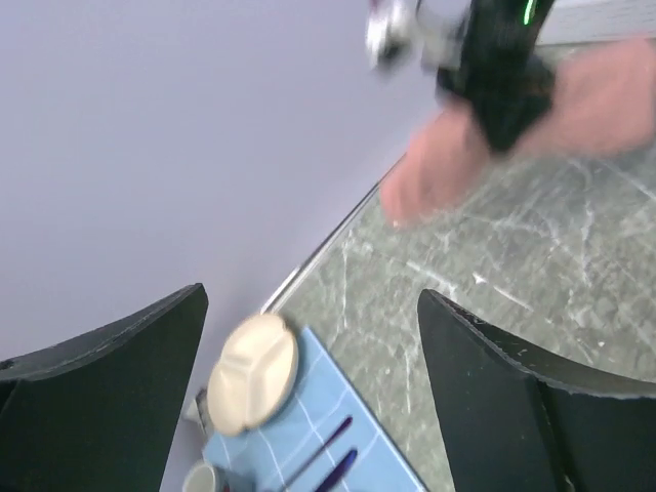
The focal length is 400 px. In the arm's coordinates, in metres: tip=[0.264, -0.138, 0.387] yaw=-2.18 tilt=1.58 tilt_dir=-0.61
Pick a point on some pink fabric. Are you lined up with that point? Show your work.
Pink fabric: pixel (600, 117)
Going straight down, the gripper lands at: (564, 474)
Error right in the picture ≈ 0.147 m
Error up in the picture ≈ 0.211 m
Picture right, in the arm's axes = (cos(yaw), sin(yaw)) = (cos(-2.18), sin(-2.18)) = (-0.572, -0.820)
Picture up, in the arm's axes = (-sin(yaw), cos(yaw)) = (0.820, -0.572)
Move = error right × picture right + error up × picture up = 0.147 × (-0.572, -0.820) + 0.211 × (0.820, -0.572) = (0.089, -0.241) m
Target = tip + move = (0.264, -0.138) + (0.089, -0.241) = (0.353, -0.379) m
Distance to move = √(0.089² + (-0.241)²) = 0.257 m
Lined up (within 0.02 m)? 0.257 ≥ 0.02, so no
